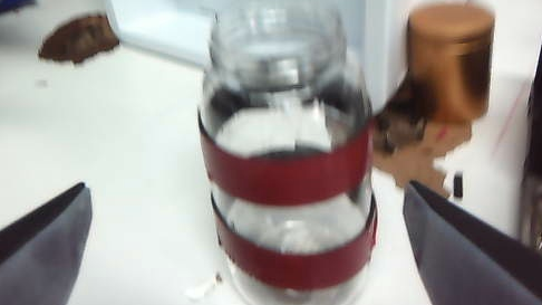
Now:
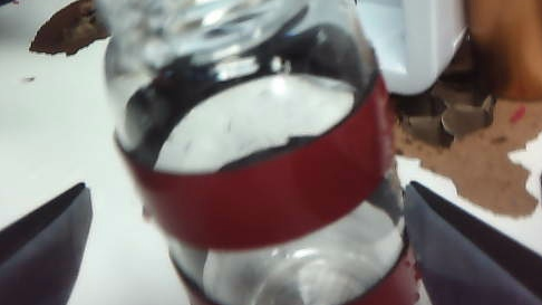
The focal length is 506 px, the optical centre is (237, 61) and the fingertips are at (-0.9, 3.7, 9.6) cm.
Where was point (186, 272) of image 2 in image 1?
[221, 214]
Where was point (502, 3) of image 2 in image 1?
[434, 55]
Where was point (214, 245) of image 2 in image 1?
[250, 200]
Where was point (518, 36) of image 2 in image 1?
[444, 79]
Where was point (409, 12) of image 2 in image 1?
[368, 56]
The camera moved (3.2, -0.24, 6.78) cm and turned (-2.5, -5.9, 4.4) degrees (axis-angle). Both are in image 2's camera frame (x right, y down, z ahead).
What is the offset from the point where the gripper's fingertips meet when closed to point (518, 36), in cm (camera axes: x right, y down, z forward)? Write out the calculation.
In image 1: (444, 79)
Lens distortion: small
Corrected for the turn = (444, 79) rotated by (2.5, 5.9, -4.4) degrees = (508, 38)
Disparity in x = 508 - 518 = -10 px
Pixels from centre = 508 - 237 = 271 px
Depth = (focal length · move right - pixels from centre · move ahead) / disparity = (506 · 3.2 - 271 · 6.78) / (-10) = (1619.2 - 1837.38) / (-10) = -218.18 / (-10) = 21.8 cm
Right of the camera = (x - centre x) · depth / focal length = (518 - 237) · 21.8 / 506 = 12.1 cm
Down from the camera = (y - centre y) · depth / focal length = (36 - 61) · 21.8 / 506 = -1.1 cm
From the fingertips = (right, down, depth) - fingertips = (12.1, -1.1, 21.8) - (-0.9, 3.7, 9.6) = (13.0, -4.8, 12.2) cm
Between the fingers? no
